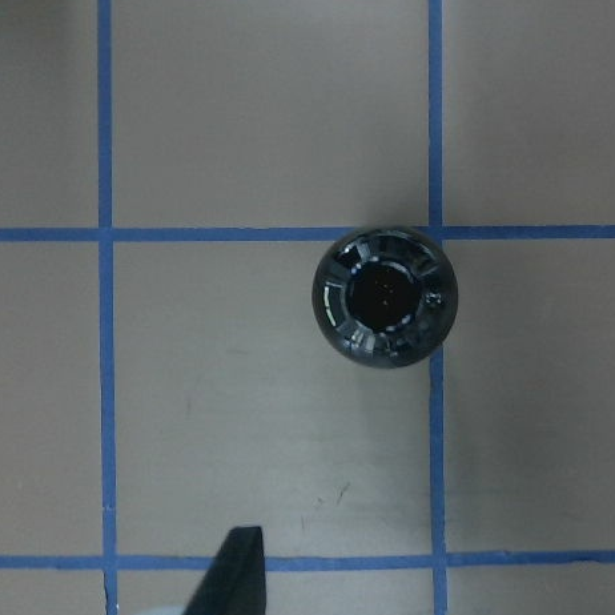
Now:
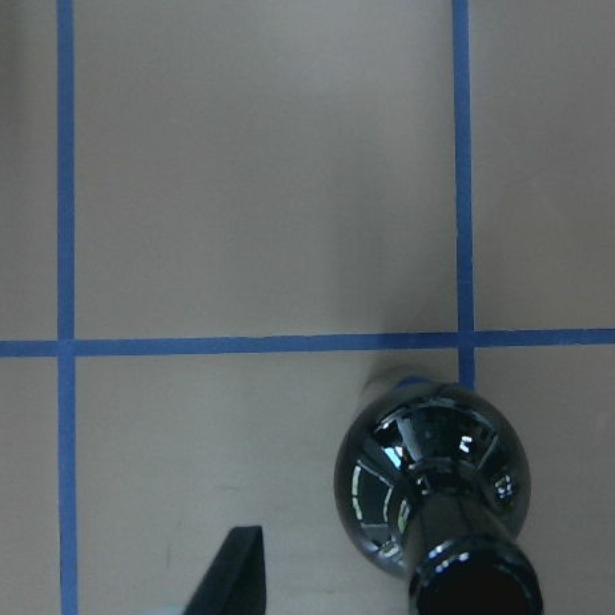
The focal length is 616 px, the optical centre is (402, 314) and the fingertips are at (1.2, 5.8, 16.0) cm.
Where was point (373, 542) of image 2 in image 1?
[346, 339]
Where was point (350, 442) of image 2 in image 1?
[320, 271]
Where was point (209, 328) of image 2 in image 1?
[222, 219]
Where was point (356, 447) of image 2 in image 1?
[324, 273]
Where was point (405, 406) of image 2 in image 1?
[364, 236]
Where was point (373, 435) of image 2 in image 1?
[338, 260]
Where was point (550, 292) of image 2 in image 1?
[508, 194]
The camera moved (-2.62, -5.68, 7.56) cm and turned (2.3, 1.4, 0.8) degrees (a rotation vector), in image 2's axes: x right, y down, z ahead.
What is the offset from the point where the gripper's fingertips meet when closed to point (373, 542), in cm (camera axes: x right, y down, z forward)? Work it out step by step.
Match in image 1: (346, 339)
Lens distortion: small
Corrected for the turn = (346, 339) rotated by (-2.3, -1.4, -0.8) degrees = (331, 365)
Parallax in y = 365 - 542 = -177 px
Pixels from centre = 365 - 314 = 51 px
Depth = (focal length * move down - pixels from centre * move ahead) / parallax = (616 * (-5.68) - 51 * 7.56) / (-177) = (-3498.88 - 385.56) / (-177) = -3884.44 / (-177) = 21.9 cm
Right of the camera = (x - centre x) * depth / focal length = (373 - 402) * 21.9 / 616 = -1.0 cm
Down from the camera = (y - centre y) * depth / focal length = (542 - 314) * 21.9 / 616 = 8.1 cm
From the fingertips = (right, down, depth) - fingertips = (-1.0, 8.1, 21.9) - (1.2, 5.8, 16.0) = (-2.2, 2.3, 5.9) cm
Between the fingers? no
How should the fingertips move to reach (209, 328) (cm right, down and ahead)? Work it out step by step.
Match in image 1: (222, 219)
Lens distortion: small
Corrected for the turn = (222, 219) rotated by (-2.3, -1.4, -0.8) degrees = (205, 246)
Parallax in y = 246 - 328 = -82 px
Pixels from centre = 246 - 314 = -68 px
Depth = (focal length * move down - pixels from centre * move ahead) / parallax = (616 * (-5.68) - (-68) * 7.56) / (-82) = (-3498.88 - (-514.08)) / (-82) = -2984.8 / (-82) = 36.4 cm
Right of the camera = (x - centre x) * depth / focal length = (209 - 402) * 36.4 / 616 = -11.4 cm
Down from the camera = (y - centre y) * depth / focal length = (328 - 314) * 36.4 / 616 = 0.8 cm
From the fingertips = (right, down, depth) - fingertips = (-11.4, 0.8, 36.4) - (1.2, 5.8, 16.0) = (-12.6, -5.0, 20.4) cm
Between the fingers? no
